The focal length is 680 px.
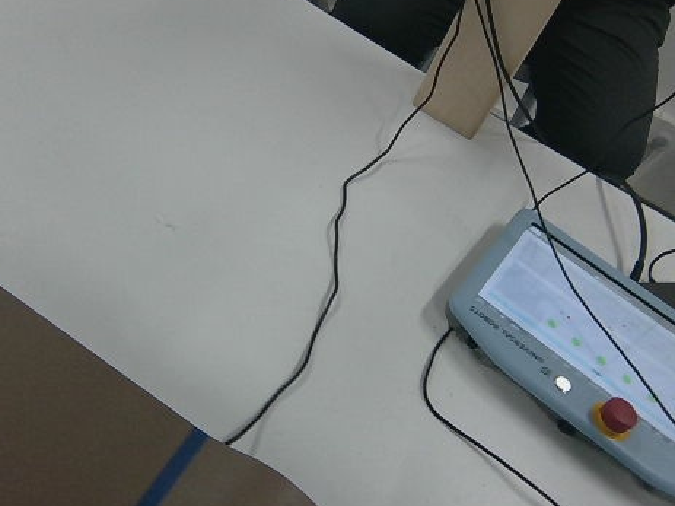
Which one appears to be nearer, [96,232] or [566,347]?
[96,232]

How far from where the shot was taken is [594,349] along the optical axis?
0.67 metres

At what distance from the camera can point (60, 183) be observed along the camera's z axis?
2.014ft

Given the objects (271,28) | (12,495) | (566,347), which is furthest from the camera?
(271,28)

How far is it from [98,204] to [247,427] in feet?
0.81

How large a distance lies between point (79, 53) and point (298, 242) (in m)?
0.33

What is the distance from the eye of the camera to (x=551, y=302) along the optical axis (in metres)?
0.69

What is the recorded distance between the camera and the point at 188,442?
388mm

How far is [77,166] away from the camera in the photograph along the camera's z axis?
63.3 cm

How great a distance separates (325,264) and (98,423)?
323mm

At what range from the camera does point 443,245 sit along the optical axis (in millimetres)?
740

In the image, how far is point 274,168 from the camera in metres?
0.73

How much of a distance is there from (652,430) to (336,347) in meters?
0.30

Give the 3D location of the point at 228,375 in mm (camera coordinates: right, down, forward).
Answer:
(-88, 99, 549)

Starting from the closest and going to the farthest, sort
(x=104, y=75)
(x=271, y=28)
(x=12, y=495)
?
(x=12, y=495) → (x=104, y=75) → (x=271, y=28)

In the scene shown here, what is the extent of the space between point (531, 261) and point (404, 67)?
378 mm

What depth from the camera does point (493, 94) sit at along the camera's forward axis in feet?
2.79

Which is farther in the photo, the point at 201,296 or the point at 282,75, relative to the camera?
the point at 282,75

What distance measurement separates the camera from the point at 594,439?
0.60 m

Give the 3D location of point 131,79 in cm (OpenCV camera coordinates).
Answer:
(-22.6, -19.1, 73.8)

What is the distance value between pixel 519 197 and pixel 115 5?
547 millimetres

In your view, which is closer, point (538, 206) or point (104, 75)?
point (104, 75)

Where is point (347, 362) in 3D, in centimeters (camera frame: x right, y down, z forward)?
(0.9, 9.6, 59.8)
